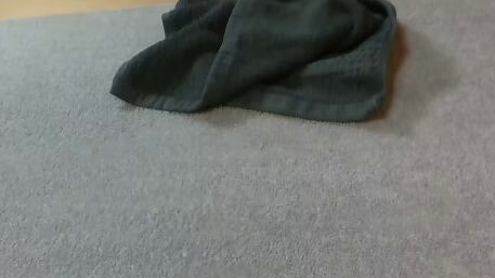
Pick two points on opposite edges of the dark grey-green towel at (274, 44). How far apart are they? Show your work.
Real size ≈ 19.1 cm
Endpoints: (164, 38), (390, 52)
Size in the image = sqrt((390 - 164)^2 + (52 - 38)^2) = 226 px
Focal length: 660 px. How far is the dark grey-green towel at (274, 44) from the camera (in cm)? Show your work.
Distance = focal length * real size / size in the image = 660 * 19.1 / 226 = 55.8 cm
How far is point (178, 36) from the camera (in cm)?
58.0
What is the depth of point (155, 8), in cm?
70.3
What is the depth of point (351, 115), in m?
0.513
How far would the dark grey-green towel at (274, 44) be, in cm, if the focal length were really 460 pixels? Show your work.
Distance = focal length * real size / size in the image = 460 * 19.1 / 226 = 38.9 cm
